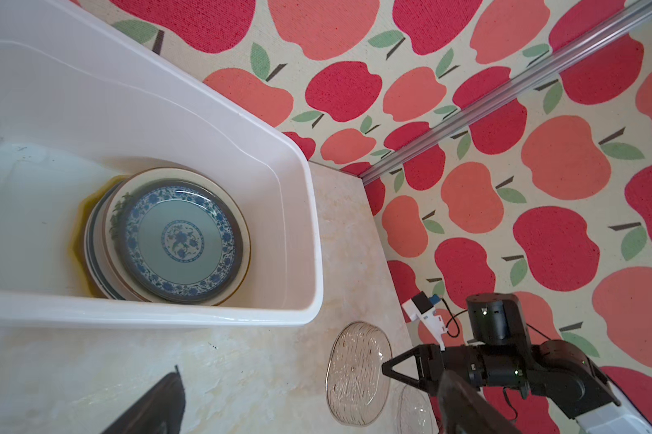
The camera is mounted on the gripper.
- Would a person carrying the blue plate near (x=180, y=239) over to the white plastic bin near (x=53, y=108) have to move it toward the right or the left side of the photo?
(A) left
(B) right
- A
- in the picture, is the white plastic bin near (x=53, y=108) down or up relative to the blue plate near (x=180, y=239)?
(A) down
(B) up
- B
